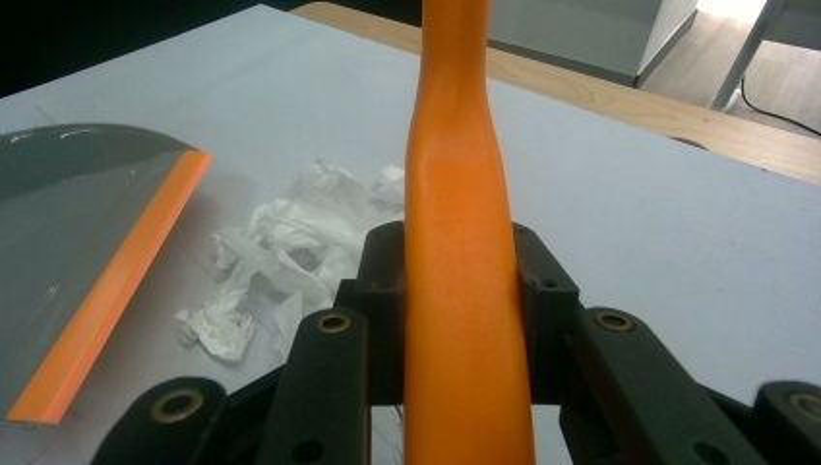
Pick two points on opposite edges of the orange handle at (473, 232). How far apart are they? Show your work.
Physical size ≈ 2.2 cm
Opposite edges: (407, 232), (512, 232)
Size in pixels = 512 - 407 = 105 px
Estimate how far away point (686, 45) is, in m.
1.836
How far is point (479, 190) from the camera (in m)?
0.094
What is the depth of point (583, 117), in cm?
35.0
